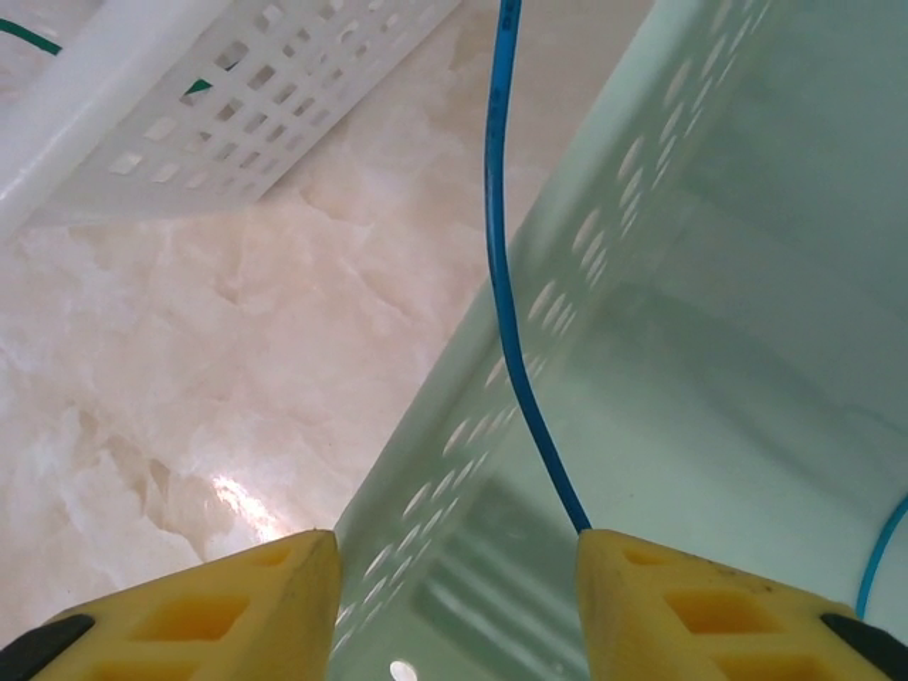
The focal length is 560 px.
Are my finger tips less than 0.08 meters off from the pale green basket at (711, 247)? (Y/N)
Answer:
N.
